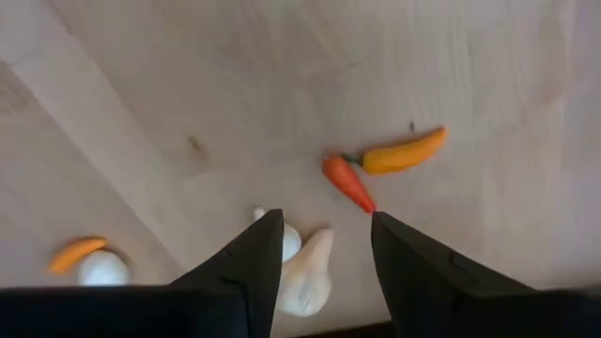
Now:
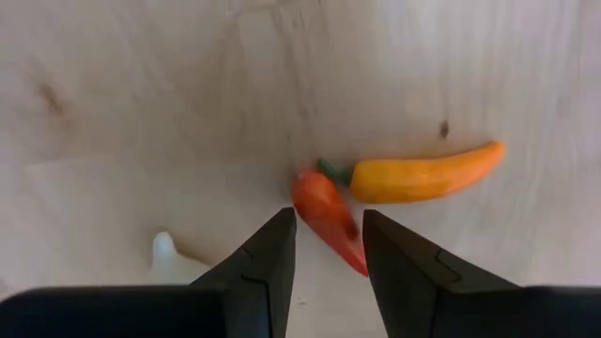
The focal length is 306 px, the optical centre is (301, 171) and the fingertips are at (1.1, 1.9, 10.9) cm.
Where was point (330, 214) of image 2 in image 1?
[349, 180]
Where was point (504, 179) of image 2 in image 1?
[453, 148]
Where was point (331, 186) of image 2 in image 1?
[351, 167]
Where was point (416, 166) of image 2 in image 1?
[398, 150]
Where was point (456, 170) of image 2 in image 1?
[422, 148]
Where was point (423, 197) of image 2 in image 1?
[405, 167]
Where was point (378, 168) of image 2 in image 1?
[377, 154]
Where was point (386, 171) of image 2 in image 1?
[381, 155]
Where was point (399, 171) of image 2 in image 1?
[389, 154]
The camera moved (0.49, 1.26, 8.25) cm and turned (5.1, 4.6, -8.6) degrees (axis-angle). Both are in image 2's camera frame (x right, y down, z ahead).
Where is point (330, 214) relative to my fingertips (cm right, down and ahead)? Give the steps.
Match in image 1: (349, 180)
Lens distortion: small
With the camera's turn undone = (349, 180) rotated by (-5.1, -4.6, 8.6) degrees = (321, 212)
Disparity in x = 321 − 330 = -9 px, too small to triangulate
Depth by eye ≈ 10.3 cm
Right of the camera = (x − centre x) × depth / focal length = (330 − 301) × 10.3 / 306 = 1.0 cm
Down from the camera = (y − centre y) × depth / focal length = (214 − 171) × 10.3 / 306 = 1.4 cm
Offset = (right, down, depth) − fingertips = (1.0, 1.4, 10.3) − (1.1, 1.9, 10.9) = (-0.1, -0.5, -0.6) cm
Would the fingertips close on that exact spot? yes
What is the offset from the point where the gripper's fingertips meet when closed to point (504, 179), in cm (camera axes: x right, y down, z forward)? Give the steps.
Match in image 1: (453, 148)
Lens distortion: small
With the camera's turn undone = (453, 148) rotated by (-5.1, -4.6, 8.6) degrees = (423, 196)
Disparity in x = 423 − 504 = -81 px
Pixels from centre = 423 − 301 = 122 px
Depth = (focal length × move right − pixels from centre × move ahead) / disparity = (306 × 0.49 − 122 × 8.25) / (-81) = (149.94 − 1006.5) / (-81) = -856.56 / (-81) = 10.6 cm
Right of the camera = (x − centre x) × depth / focal length = (504 − 301) × 10.6 / 306 = 7.0 cm
Down from the camera = (y − centre y) × depth / focal length = (179 − 171) × 10.6 / 306 = 0.3 cm
Offset = (right, down, depth) − fingertips = (7.0, 0.3, 10.6) − (1.1, 1.9, 10.9) = (5.9, -1.6, -0.3) cm
Would the fingertips close on that exact spot? no
